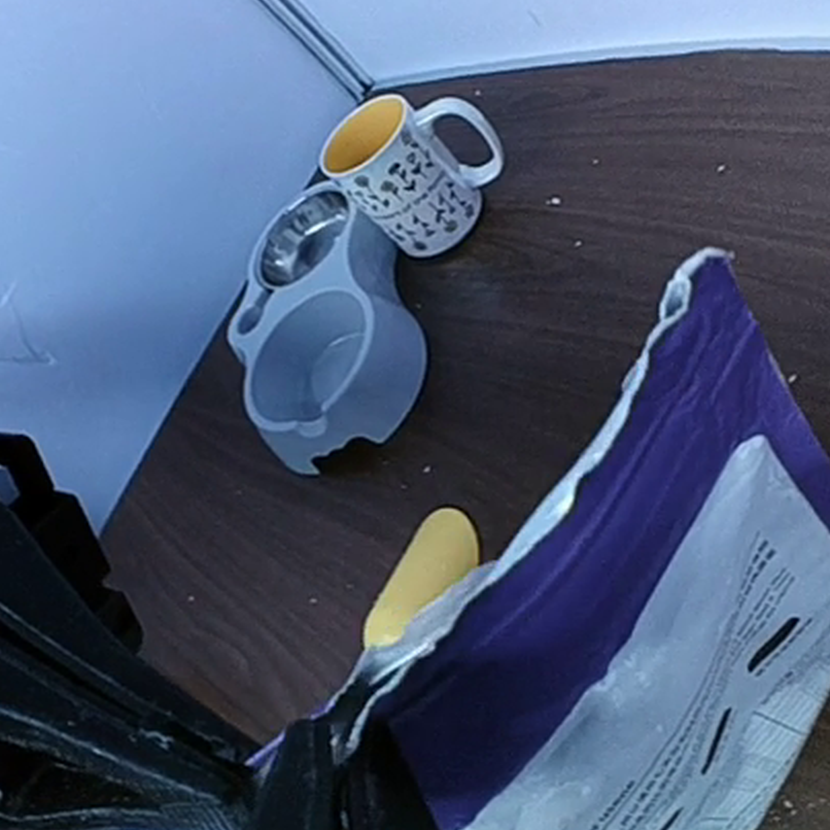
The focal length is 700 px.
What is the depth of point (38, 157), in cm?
67.1
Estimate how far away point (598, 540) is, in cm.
10.7
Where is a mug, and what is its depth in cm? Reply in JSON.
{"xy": [386, 157], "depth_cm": 50.6}
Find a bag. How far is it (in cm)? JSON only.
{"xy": [600, 707], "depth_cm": 11.3}
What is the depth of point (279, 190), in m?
0.857
